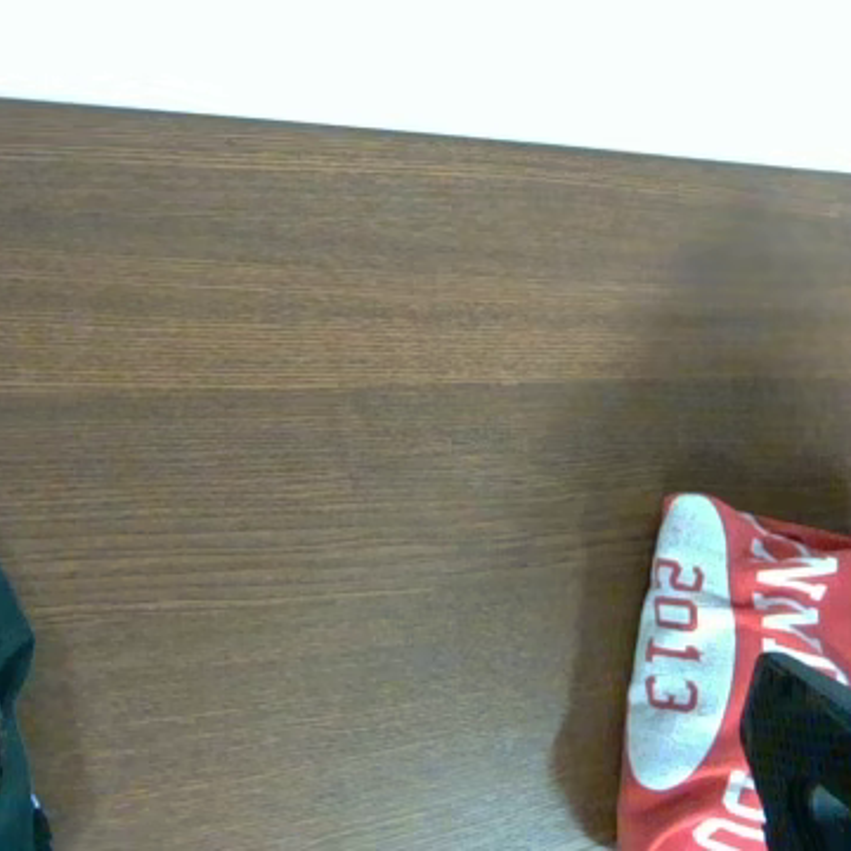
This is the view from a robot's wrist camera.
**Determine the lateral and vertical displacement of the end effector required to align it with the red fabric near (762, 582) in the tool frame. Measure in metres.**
Move the gripper 0.188 metres to the right and 0.159 metres down.

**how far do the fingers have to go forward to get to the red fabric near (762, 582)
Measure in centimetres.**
Still 23.0 centimetres.

